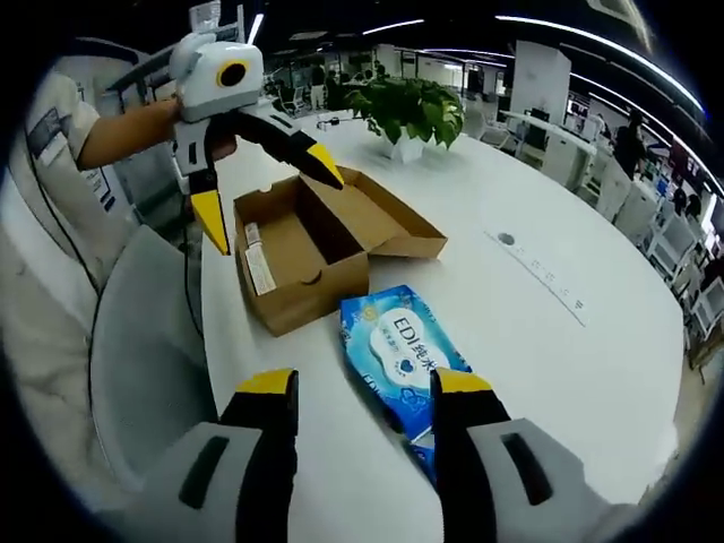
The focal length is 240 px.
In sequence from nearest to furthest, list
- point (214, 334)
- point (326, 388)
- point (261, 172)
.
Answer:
point (326, 388) → point (214, 334) → point (261, 172)

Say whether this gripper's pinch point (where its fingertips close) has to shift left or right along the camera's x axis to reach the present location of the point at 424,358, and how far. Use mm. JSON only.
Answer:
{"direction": "right", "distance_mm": 58}

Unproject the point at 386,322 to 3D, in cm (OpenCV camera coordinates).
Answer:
(2.8, 6.7, 28.1)

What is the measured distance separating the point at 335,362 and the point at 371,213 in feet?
0.951

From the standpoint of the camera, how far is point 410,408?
0.205 meters

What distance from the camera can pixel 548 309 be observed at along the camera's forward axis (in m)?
0.314

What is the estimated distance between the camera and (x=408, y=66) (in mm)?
4375

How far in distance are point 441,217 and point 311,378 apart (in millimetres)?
409

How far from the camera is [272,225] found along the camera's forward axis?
1.631 feet

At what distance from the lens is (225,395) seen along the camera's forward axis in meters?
0.250

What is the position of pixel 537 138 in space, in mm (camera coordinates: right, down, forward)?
(3276, -2410, 3083)

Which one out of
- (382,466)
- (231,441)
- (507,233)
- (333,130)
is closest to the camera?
(231,441)

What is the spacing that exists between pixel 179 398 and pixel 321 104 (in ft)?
19.150

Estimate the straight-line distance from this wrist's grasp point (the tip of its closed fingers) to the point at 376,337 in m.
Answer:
0.141

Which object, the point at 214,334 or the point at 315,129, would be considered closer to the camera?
the point at 214,334

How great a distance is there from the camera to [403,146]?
2.223 ft

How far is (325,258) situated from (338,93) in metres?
3.252

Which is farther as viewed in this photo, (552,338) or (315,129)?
(315,129)

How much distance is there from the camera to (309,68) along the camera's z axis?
4.348 m

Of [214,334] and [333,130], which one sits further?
[333,130]

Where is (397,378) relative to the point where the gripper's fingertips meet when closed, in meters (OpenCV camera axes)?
(0.025, 0.062, 0.102)

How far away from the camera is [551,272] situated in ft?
1.211

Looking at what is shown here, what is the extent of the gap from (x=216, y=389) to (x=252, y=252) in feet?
0.711

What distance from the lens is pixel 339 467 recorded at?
0.195 meters

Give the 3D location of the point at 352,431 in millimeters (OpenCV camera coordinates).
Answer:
(-12, 189, 226)

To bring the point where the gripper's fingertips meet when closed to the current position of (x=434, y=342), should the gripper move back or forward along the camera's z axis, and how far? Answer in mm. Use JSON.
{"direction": "forward", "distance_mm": 135}

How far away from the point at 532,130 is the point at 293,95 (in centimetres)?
498.8
